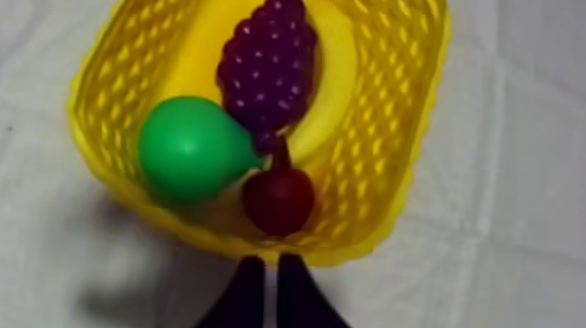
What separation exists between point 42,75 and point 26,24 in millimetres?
47

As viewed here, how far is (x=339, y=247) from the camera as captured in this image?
0.228 m

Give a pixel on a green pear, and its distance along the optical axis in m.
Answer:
[191, 149], 0.261 m

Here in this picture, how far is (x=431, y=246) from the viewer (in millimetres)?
347

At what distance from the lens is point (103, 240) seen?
0.955 feet

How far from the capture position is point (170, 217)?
20.6 centimetres

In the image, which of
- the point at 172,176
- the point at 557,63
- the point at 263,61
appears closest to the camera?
the point at 172,176

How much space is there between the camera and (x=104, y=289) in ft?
0.936

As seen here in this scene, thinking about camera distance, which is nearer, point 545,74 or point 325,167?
point 325,167

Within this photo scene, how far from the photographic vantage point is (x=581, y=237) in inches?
15.26

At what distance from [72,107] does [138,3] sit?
0.076 metres

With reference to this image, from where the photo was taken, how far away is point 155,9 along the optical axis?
0.264 m

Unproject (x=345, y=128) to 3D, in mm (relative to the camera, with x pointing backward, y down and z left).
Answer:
(-319, -24, -36)

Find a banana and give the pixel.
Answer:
[339, 95]

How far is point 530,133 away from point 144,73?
331mm

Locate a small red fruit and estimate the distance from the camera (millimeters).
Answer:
[279,197], 287 millimeters

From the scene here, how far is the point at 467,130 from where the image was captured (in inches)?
14.71

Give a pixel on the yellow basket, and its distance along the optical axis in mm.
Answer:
[403,11], 300 mm

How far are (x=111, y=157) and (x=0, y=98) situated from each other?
127 mm

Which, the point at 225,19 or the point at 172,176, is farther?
the point at 225,19

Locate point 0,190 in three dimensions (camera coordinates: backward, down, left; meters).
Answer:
(-0.279, 0.018, 0.201)
